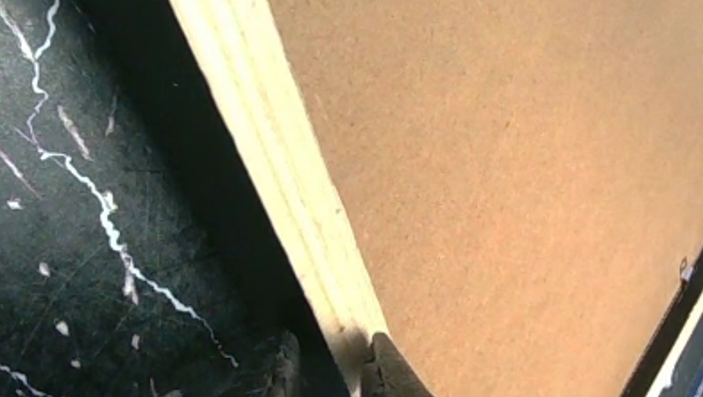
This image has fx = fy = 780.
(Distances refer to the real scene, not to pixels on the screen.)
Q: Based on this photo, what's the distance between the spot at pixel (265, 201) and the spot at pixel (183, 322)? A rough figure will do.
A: 31 millimeters.
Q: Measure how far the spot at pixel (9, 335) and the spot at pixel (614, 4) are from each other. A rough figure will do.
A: 190 millimeters.
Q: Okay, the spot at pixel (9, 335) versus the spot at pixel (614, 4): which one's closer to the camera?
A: The spot at pixel (9, 335).
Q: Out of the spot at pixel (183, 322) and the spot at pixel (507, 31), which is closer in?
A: The spot at pixel (183, 322).
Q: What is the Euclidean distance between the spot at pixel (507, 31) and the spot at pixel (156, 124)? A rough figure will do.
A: 98 millimeters.
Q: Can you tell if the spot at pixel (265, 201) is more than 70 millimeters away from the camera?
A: Yes.
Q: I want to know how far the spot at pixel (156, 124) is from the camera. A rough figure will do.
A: 118 millimeters.
